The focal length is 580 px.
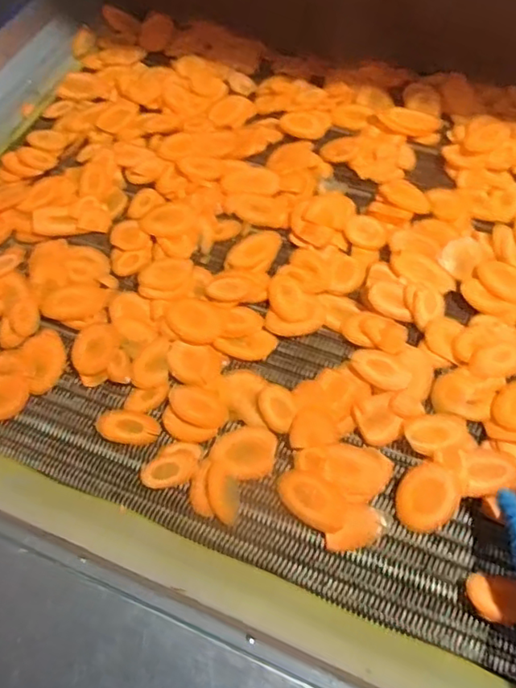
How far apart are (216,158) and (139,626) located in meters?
0.62

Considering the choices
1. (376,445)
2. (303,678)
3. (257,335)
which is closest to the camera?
(303,678)

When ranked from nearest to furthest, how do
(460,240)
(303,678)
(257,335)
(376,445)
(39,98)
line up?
(303,678) < (376,445) < (257,335) < (460,240) < (39,98)

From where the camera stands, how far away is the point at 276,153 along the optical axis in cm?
83.8

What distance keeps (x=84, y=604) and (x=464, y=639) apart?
0.33 meters

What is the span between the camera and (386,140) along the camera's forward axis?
85.1 centimetres

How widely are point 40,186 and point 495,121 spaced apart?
2.090 ft

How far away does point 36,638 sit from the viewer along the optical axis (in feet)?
1.48

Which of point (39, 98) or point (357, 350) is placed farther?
point (39, 98)

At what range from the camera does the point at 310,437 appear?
59.6 centimetres

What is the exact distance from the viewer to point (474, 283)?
2.293ft

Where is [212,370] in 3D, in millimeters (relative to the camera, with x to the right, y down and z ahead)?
(-51, 30, 641)

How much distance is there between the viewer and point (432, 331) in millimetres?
663

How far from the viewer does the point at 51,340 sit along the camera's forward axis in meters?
0.67

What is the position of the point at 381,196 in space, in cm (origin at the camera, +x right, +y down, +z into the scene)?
(16.0, -19.0, 78.4)

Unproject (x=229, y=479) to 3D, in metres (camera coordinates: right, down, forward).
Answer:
(-0.029, 0.139, 0.579)

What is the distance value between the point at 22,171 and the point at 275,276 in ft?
1.29

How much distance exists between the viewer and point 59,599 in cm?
46.4

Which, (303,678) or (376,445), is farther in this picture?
(376,445)

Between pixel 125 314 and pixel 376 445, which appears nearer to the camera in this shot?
pixel 376 445

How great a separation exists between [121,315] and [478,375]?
403 millimetres

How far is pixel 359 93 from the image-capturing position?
0.91m

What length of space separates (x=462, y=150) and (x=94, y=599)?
732mm
